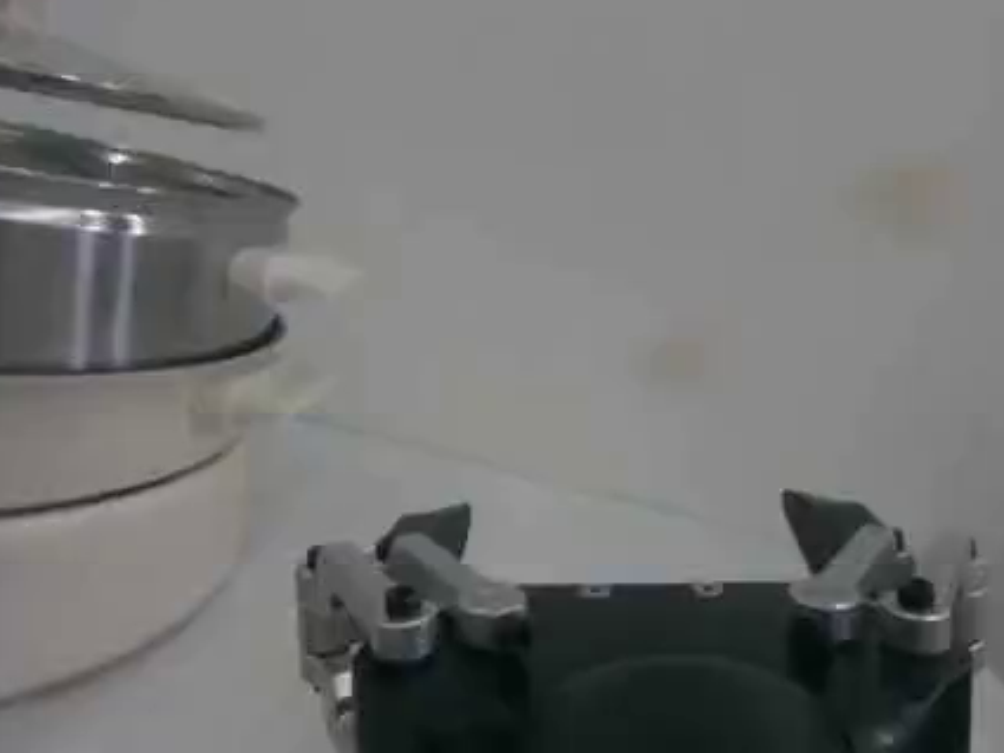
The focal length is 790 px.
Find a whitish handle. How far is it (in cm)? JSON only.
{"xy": [284, 274], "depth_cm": 34.0}
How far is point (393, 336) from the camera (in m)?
0.652
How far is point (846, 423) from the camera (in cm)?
64.4
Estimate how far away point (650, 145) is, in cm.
61.5
